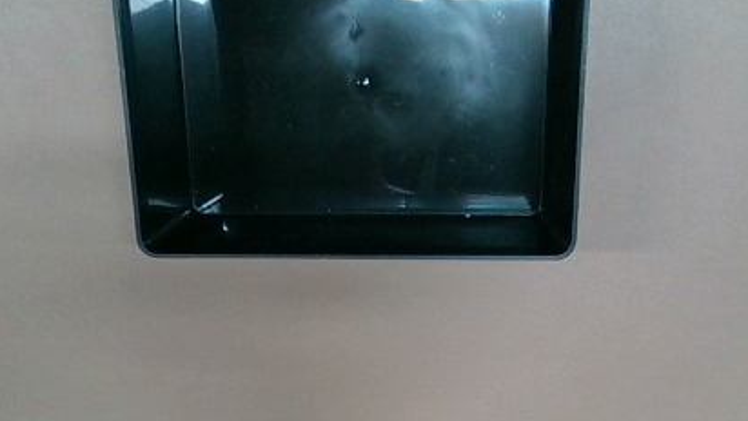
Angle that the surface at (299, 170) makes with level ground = 0°
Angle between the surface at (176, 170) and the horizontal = 84°
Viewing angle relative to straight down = 14°
